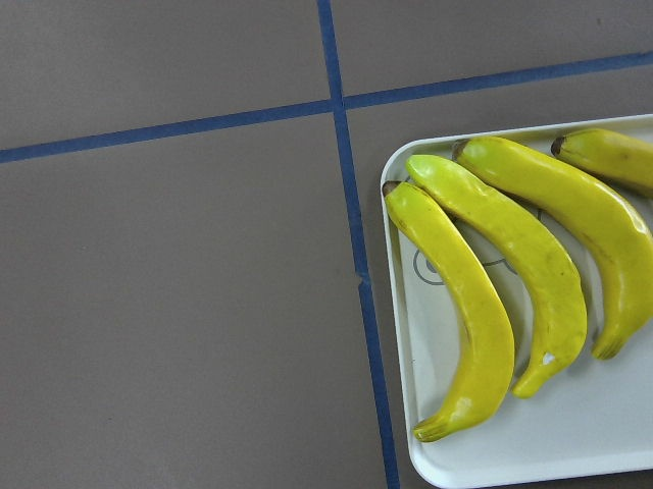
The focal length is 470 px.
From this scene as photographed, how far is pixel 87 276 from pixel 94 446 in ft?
0.449

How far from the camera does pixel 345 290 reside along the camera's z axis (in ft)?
1.218

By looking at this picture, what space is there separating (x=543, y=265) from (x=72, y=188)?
361mm

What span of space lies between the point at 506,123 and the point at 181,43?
259 mm

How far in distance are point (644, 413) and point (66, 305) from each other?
46.1 cm

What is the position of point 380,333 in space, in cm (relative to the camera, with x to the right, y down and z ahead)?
(4.2, 6.8, 37.2)

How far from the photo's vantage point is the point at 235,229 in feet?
1.219

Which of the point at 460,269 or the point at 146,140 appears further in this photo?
the point at 146,140

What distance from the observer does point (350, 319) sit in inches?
14.63

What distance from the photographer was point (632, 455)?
0.365 meters

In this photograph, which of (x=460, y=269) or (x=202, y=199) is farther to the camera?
(x=202, y=199)

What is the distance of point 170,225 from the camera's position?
0.373 metres

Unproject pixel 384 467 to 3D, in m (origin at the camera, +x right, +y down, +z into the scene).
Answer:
(0.045, 0.174, 0.374)

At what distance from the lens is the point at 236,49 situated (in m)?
0.367

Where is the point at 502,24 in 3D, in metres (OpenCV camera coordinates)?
(0.134, -0.170, 0.361)

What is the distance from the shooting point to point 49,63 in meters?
0.371

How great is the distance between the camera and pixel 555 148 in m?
0.347

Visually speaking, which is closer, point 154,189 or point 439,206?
point 439,206

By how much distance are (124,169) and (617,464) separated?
44.6 cm

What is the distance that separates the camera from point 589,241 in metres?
0.342

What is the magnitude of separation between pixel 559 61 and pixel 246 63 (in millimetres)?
240
